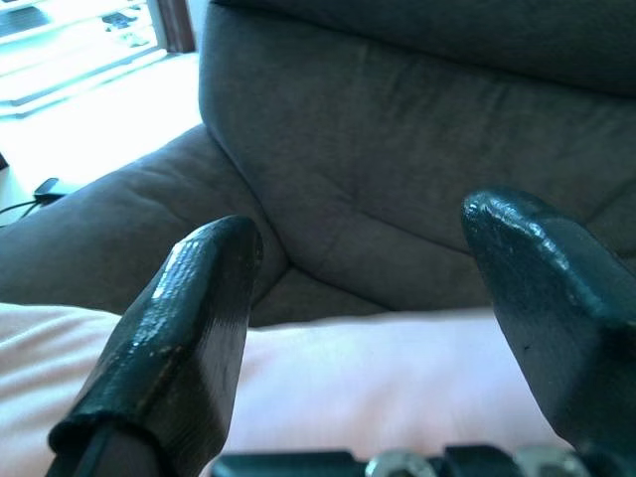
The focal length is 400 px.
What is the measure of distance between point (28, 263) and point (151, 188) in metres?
0.164

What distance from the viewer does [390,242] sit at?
0.490 metres

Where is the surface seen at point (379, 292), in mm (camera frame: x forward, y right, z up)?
(520, 81, -84)

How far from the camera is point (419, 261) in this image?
0.479 meters

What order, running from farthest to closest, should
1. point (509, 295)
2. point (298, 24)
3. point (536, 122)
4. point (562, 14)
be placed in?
point (298, 24), point (536, 122), point (562, 14), point (509, 295)

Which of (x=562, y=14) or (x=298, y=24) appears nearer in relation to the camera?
(x=562, y=14)

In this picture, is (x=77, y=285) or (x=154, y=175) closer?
(x=77, y=285)

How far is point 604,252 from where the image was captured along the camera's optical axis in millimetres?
63

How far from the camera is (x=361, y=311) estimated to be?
527 mm

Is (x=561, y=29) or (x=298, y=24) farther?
(x=298, y=24)

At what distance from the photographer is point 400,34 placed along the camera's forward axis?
422 mm

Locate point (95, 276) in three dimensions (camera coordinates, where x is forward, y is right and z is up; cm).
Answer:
(42.0, -23.5, -5.2)

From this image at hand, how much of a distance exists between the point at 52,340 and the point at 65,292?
0.791 feet

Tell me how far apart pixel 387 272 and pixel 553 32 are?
0.987 feet

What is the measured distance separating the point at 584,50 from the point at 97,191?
556 millimetres

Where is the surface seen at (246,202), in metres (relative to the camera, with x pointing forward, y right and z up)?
(0.557, -0.098, 0.037)

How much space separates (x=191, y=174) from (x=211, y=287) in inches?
20.30

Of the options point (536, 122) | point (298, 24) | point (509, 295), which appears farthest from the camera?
point (298, 24)

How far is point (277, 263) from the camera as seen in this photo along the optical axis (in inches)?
22.69

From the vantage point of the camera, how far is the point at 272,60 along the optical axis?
1.612 ft

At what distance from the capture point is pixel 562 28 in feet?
1.141

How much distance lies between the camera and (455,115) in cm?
42.2

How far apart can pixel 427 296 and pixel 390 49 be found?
0.292 m
